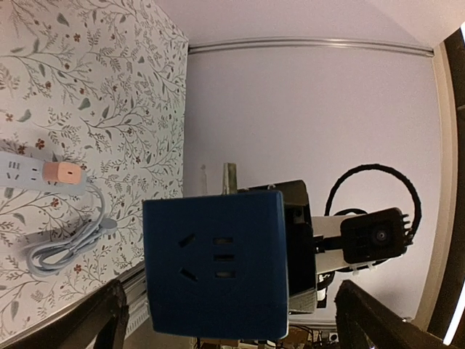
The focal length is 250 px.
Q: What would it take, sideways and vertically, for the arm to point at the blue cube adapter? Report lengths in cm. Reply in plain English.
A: Move 0.6 cm to the left and 2.4 cm up to align with the blue cube adapter.
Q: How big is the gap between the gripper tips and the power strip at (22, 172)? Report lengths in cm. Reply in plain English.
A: About 31.6 cm.
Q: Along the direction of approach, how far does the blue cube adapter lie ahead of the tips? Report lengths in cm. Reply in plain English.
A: Roughly 0.6 cm ahead of the tips.
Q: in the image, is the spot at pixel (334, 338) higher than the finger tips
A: No.
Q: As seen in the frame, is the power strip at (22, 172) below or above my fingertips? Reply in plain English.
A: The power strip at (22, 172) appears above the fingertips in the frame.
